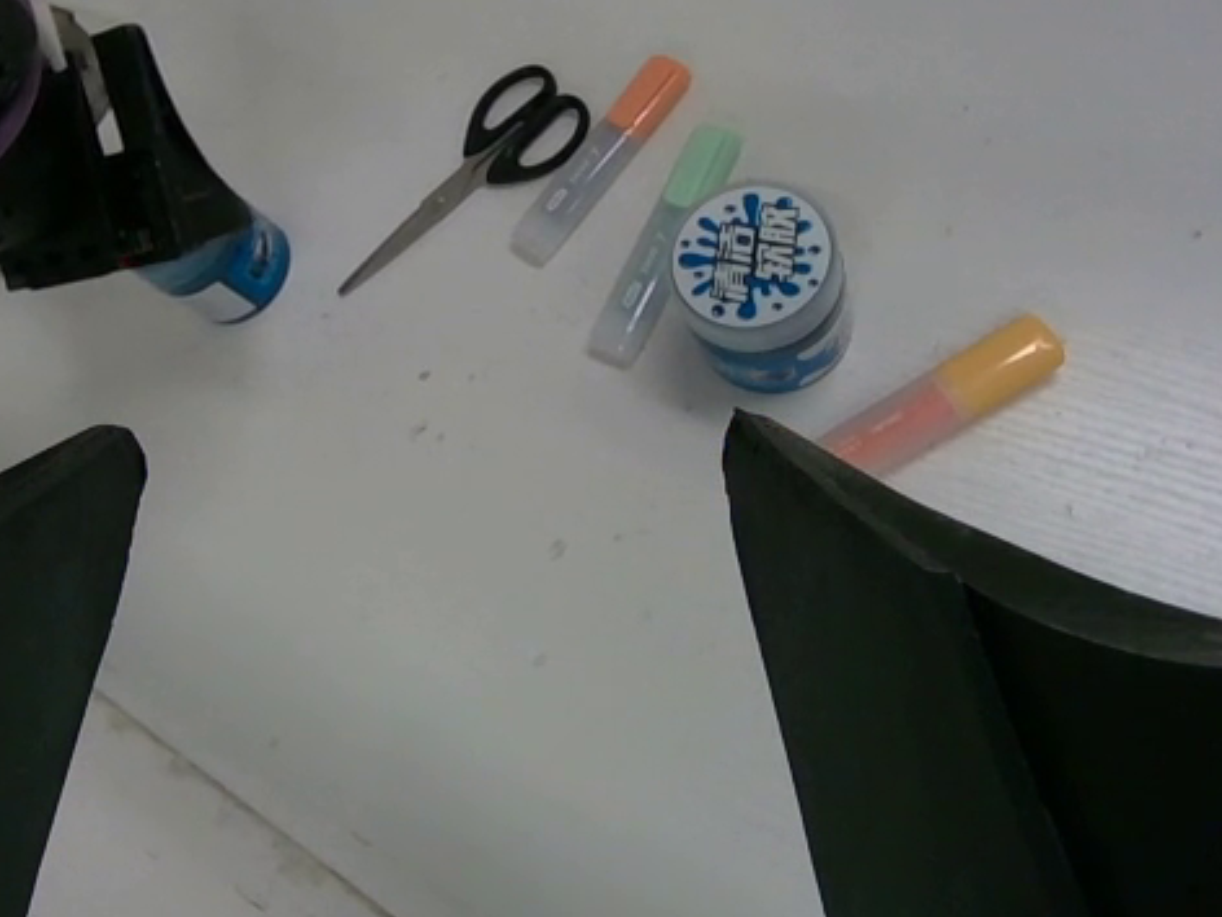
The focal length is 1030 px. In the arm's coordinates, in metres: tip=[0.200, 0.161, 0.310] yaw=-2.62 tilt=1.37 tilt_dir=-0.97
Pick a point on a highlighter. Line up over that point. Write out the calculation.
Highlighter: pixel (951, 395)
Where the gripper would land: (744, 681)
Error right in the picture: about 0.093 m
Error up in the picture: about 0.096 m
Picture right, in the arm's axes = (cos(yaw), sin(yaw)) = (cos(-2.62), sin(-2.62)) = (-0.867, -0.498)
Picture up, in the arm's axes = (-sin(yaw), cos(yaw)) = (0.498, -0.867)
Move = error right * picture right + error up * picture up = 0.093 * (-0.867, -0.498) + 0.096 * (0.498, -0.867) = (-0.033, -0.130) m
New position = tip + move = (0.200, 0.161) + (-0.033, -0.130) = (0.167, 0.031) m
Length of the move = sqrt((-0.033)^2 + (-0.130)^2) = 0.134 m
Lined up before the move (within 0.02 m)? 0.134 >= 0.02, so no
